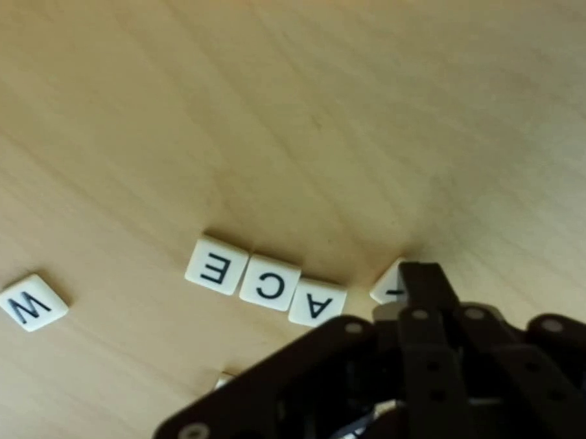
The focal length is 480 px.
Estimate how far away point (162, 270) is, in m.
0.173
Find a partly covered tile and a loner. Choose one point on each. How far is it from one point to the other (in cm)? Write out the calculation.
Partly covered tile: at (389, 284), depth ≈ 17.6 cm
Loner: at (30, 302), depth ≈ 17.4 cm
Difference in the image plane ≈ 13.1 cm
Depth difference = 17.6 - 17.4 = 0.2 cm
Distance = √(difference in the image plane² + depth difference²) = √(13.1² + 0.2²) = 13.1 cm
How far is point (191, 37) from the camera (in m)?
0.138
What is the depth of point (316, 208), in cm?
16.3
